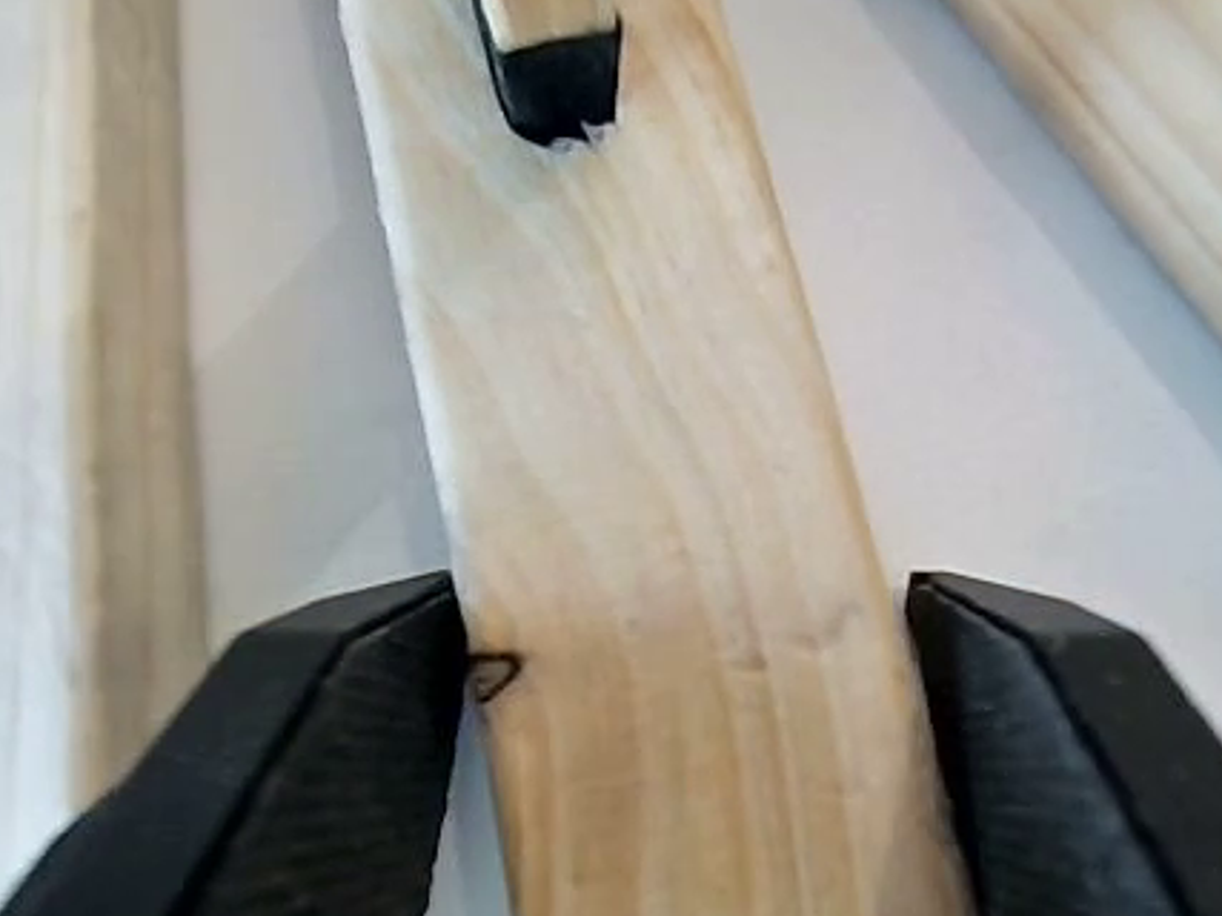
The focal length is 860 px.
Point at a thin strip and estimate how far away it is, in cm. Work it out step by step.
Pixel: (611, 362)
Edge pixels: (446, 519), (846, 446)
Span in the image = sqrt((846 - 446)^2 + (519 - 446)^2) = 407 px
Physical span ≈ 4.2 cm
Depth = focal length * physical span / span in the image = 860 * 4.2 / 407 = 8.9 cm
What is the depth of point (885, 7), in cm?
13.2
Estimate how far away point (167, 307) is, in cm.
11.2
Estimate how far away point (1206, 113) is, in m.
0.103
